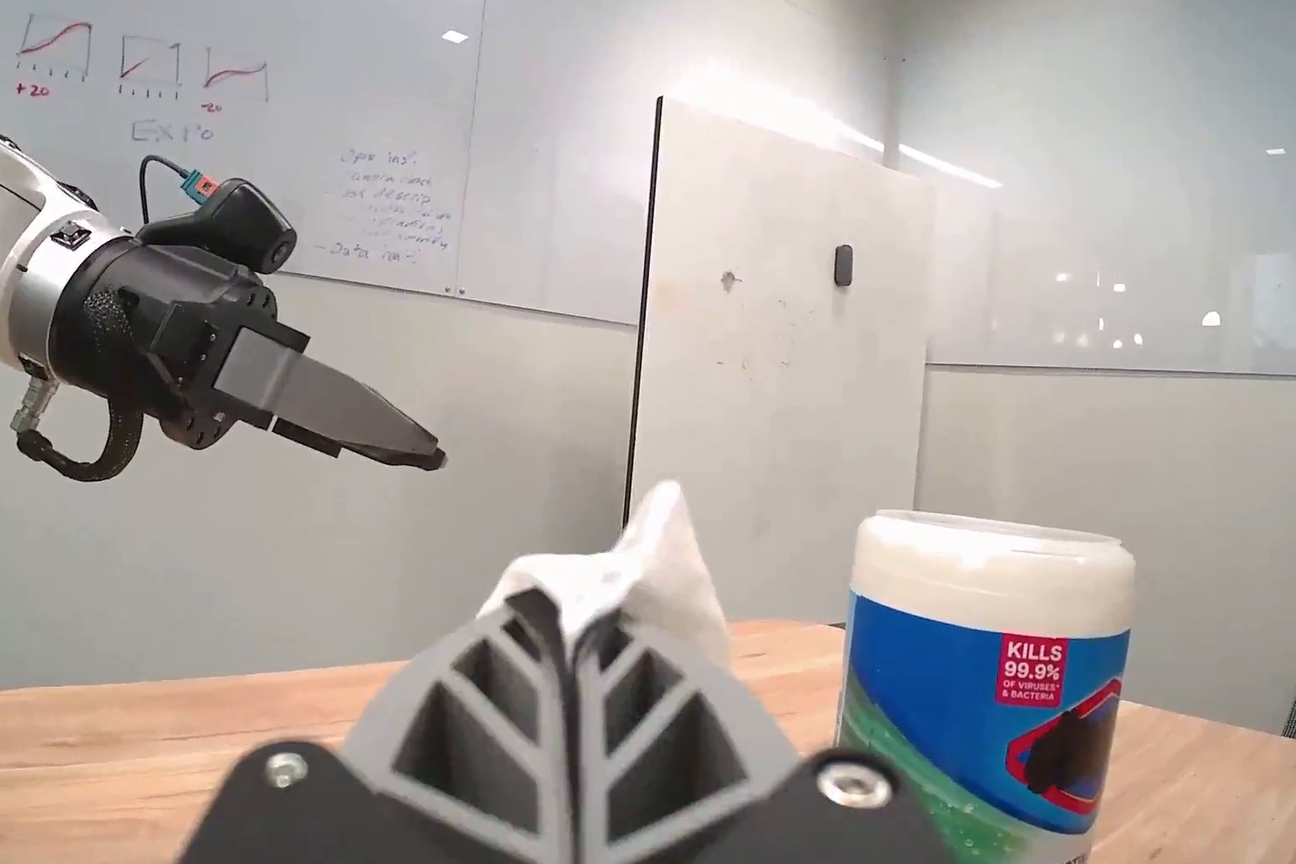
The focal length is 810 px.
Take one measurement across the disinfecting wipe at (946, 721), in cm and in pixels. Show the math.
Actual span ≈ 9.9 cm
Opposite edges: (840, 708), (1110, 743)
Span in the image = √((1110 − 840)² + (743 − 708)²) = 272 px
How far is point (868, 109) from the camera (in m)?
3.00
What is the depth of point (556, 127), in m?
2.24
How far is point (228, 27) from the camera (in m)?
1.77
